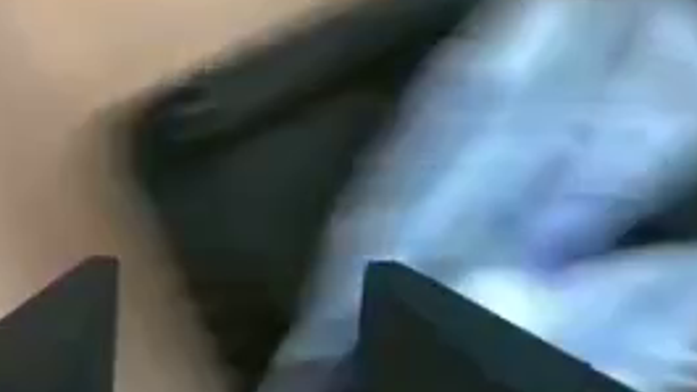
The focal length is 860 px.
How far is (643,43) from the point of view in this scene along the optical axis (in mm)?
176

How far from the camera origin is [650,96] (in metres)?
0.18

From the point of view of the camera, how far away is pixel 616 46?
172 mm

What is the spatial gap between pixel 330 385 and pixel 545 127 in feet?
0.20

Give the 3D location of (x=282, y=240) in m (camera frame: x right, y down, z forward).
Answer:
(-0.014, 0.009, 0.181)

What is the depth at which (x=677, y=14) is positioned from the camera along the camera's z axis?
0.18 metres

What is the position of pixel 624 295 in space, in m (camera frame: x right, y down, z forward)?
(0.053, 0.019, 0.185)

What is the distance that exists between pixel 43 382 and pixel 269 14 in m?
0.13

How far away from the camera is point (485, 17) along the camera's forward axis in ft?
0.53

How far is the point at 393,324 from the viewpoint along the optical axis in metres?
0.10

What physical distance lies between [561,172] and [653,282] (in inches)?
1.30

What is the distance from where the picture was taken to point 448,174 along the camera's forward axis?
159mm

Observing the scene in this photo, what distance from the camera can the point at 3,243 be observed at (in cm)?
17.0

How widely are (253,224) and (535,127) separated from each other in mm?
58

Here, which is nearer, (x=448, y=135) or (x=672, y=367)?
(x=448, y=135)

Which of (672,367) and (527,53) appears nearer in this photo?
(527,53)

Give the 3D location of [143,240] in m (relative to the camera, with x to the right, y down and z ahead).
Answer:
(-0.044, 0.010, 0.178)

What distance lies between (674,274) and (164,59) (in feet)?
0.37

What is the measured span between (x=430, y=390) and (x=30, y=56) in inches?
4.66

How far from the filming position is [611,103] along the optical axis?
175 mm
